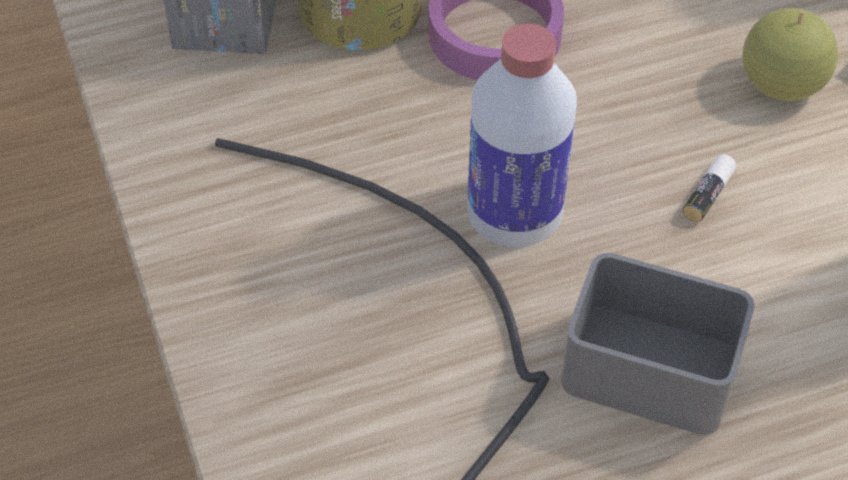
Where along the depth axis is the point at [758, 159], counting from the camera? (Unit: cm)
96.5
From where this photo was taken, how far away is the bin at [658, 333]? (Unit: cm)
87.7
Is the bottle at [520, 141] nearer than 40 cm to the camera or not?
nope
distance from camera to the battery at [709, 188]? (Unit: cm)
93.1
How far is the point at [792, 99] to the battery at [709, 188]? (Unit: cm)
10.0
